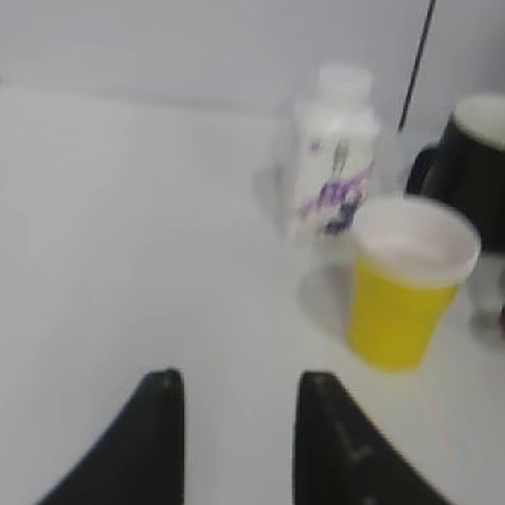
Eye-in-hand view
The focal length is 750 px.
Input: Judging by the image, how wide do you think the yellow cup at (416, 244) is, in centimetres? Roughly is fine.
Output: 6 centimetres
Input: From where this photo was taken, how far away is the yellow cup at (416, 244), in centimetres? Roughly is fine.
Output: 46 centimetres
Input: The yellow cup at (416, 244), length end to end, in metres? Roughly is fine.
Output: 0.10 metres
